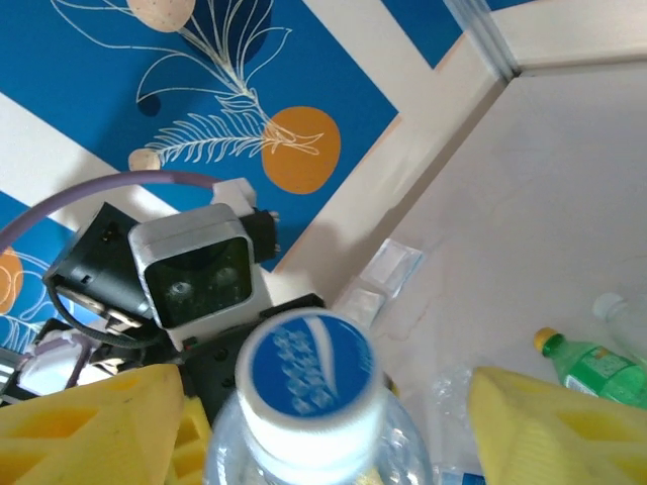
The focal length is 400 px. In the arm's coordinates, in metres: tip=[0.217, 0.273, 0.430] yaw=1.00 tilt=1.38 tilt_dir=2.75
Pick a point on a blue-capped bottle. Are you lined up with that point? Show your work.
Blue-capped bottle: at (310, 416)
Spot straight below the gripper: (327, 384)
Gap right in the picture ≈ 0.006 m (measured parallel to the ground, though from here the point appears left of the landing spot)
Gap up in the picture ≈ -0.014 m
Picture right, in the arm's axes = (cos(yaw), sin(yaw)) = (cos(1.00), sin(1.00)) = (0.540, 0.841)
Picture up, in the arm's axes = (-sin(yaw), cos(yaw)) = (-0.841, 0.540)
Move = gap right * picture right + gap up * picture up = 0.006 * (0.540, 0.841) + (-0.014) * (-0.841, 0.540) = (0.015, -0.003) m
Goal = tip + move = (0.217, 0.273) + (0.015, -0.003) = (0.232, 0.270) m
Distance to move = sqrt(0.015^2 + (-0.003)^2) = 0.015 m
Lined up (within 0.02 m)? 0.015 < 0.02, so yes
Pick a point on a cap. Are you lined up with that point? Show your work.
Cap: at (605, 300)
Spot straight below the gripper: (327, 384)
Gap right in the picture ≈ 0.061 m
Gap up in the picture ≈ 0.223 m
Picture right, in the arm's axes = (cos(yaw), sin(yaw)) = (cos(1.00), sin(1.00)) = (0.540, 0.841)
Picture up, in the arm's axes = (-sin(yaw), cos(yaw)) = (-0.841, 0.540)
Move = gap right * picture right + gap up * picture up = 0.061 * (0.540, 0.841) + 0.223 * (-0.841, 0.540) = (-0.155, 0.172) m
Goal = tip + move = (0.217, 0.273) + (-0.155, 0.172) = (0.062, 0.445) m
Distance to move = sqrt((-0.155)^2 + 0.172^2) = 0.232 m
Lined up (within 0.02 m)? 0.232 >= 0.02, so no
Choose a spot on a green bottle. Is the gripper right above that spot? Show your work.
Green bottle: at (587, 368)
Spot straight below the gripper: (327, 384)
Gap right in the picture ≈ 0.016 m
Gap up in the picture ≈ 0.154 m
Picture right, in the arm's axes = (cos(yaw), sin(yaw)) = (cos(1.00), sin(1.00)) = (0.540, 0.841)
Picture up, in the arm's axes = (-sin(yaw), cos(yaw)) = (-0.841, 0.540)
Move = gap right * picture right + gap up * picture up = 0.016 * (0.540, 0.841) + 0.154 * (-0.841, 0.540) = (-0.121, 0.097) m
Goal = tip + move = (0.217, 0.273) + (-0.121, 0.097) = (0.096, 0.370) m
Distance to move = sqrt((-0.121)^2 + 0.097^2) = 0.155 m
Lined up (within 0.02 m)? 0.155 >= 0.02, so no
